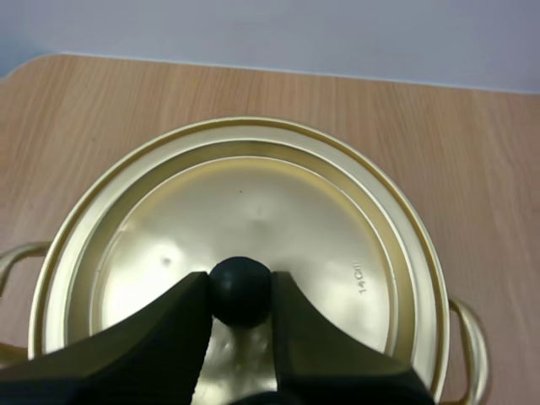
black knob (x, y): (240,297)
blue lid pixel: no blue lid in this image
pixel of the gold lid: (254,203)
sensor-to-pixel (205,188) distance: 151mm
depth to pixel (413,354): 124mm
